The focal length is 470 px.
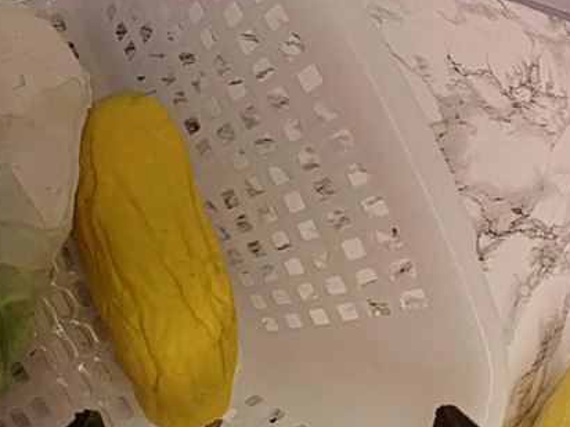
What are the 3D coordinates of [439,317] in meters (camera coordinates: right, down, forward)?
(0.045, 0.030, 0.130)

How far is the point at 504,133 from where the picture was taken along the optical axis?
329mm

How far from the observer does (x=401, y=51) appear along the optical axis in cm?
28.7

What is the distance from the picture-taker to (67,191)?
121 millimetres

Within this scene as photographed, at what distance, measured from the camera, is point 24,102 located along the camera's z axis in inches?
4.32

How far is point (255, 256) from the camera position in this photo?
0.17 m

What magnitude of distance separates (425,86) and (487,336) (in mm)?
206

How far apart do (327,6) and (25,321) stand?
0.385 feet

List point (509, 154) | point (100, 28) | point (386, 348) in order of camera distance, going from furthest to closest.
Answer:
1. point (509, 154)
2. point (100, 28)
3. point (386, 348)

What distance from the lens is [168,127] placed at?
160mm

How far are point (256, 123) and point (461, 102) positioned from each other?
21.7 centimetres

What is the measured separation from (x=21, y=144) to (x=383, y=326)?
0.12 metres

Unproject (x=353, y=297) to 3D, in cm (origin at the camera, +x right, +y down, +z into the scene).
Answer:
(2.2, 2.7, 14.8)

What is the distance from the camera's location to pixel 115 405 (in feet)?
0.54

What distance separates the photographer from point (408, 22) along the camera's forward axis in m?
0.30

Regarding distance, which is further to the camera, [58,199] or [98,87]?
[98,87]

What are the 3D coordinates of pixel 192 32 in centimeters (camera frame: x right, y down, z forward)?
(-3.0, -6.0, 14.4)

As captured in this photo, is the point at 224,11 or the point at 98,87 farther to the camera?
the point at 98,87

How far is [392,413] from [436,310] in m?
0.04

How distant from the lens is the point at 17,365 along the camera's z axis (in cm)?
14.9

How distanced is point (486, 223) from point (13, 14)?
11.54 inches

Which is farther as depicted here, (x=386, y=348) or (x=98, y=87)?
(x=98, y=87)

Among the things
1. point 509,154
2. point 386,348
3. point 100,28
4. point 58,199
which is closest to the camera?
point 58,199
